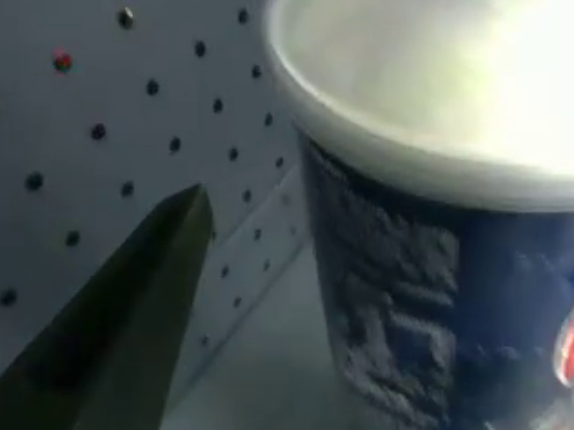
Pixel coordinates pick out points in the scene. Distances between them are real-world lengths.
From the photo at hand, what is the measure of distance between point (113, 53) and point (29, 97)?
0.099 ft

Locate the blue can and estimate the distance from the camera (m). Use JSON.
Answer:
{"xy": [493, 352], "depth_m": 0.095}

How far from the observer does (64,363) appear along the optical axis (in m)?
0.089

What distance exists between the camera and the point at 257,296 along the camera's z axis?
309 mm

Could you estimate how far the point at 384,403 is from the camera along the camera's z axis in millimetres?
122

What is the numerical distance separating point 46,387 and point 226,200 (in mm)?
187

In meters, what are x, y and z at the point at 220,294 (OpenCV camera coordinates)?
(-0.029, 0.037, 0.282)

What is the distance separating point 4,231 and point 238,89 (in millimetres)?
107

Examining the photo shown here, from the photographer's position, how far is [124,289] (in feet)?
0.328

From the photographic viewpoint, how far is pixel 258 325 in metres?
0.303

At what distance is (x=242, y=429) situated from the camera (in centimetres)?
26.4

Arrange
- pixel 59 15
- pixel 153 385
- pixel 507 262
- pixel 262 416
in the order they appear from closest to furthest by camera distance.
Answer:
pixel 507 262 < pixel 153 385 < pixel 59 15 < pixel 262 416

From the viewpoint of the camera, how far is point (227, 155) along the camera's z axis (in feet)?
0.852

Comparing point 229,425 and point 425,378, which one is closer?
point 425,378

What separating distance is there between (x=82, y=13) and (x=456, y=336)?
0.143 meters

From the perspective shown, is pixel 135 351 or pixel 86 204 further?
pixel 86 204

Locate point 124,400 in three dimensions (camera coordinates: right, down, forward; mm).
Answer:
(-23, 27, 91)

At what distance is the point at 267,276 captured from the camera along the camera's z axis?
0.315 metres
